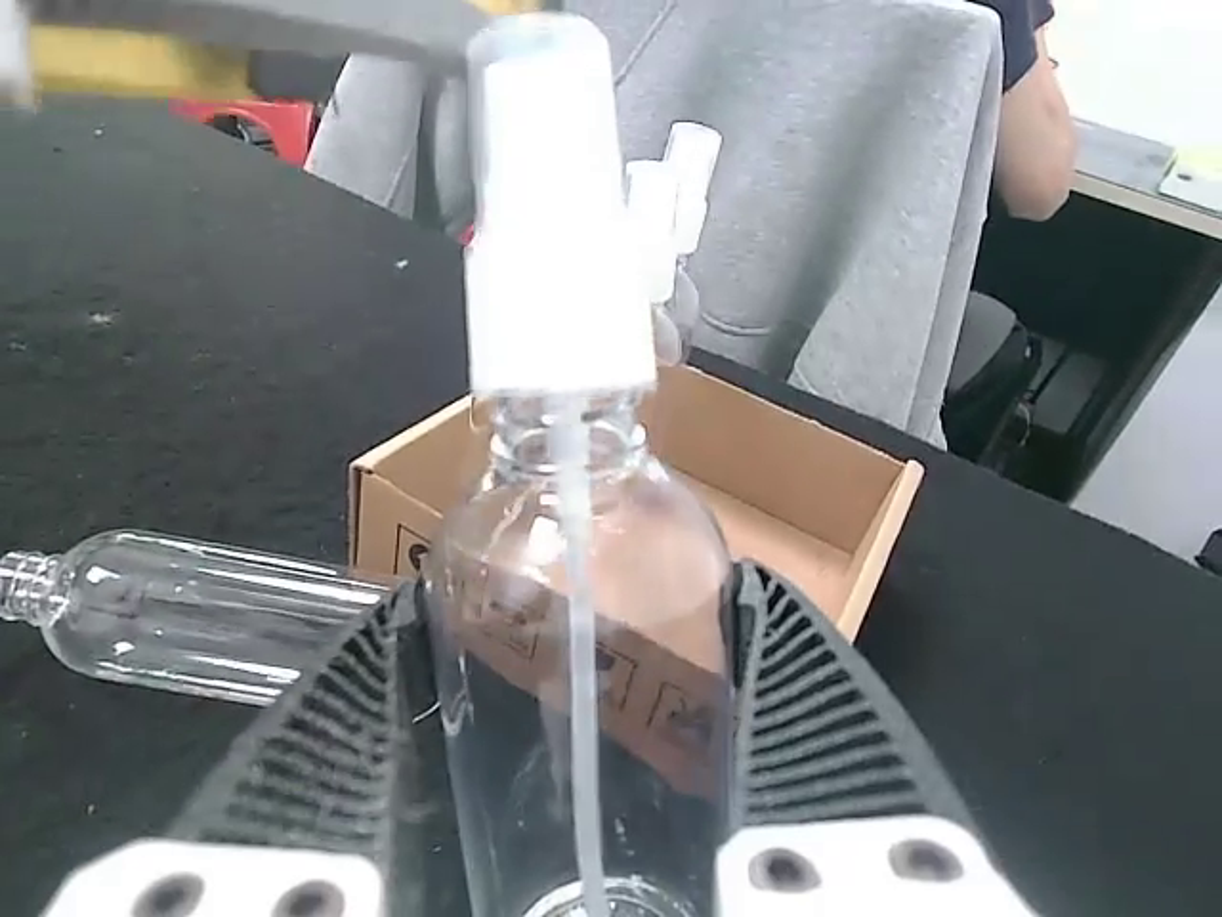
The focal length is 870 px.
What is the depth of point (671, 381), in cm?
38.0
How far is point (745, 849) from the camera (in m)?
0.078
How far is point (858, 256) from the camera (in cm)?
66.4
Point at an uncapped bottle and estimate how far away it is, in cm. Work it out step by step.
Location: (191, 612)
Endpoints: (173, 693), (200, 542)
Apparent size = √((200 − 173)² + (693 − 542)²) = 153 px
Actual size ≈ 4.1 cm
Depth = focal length × actual size / apparent size = 870 × 4.1 / 153 = 23.3 cm
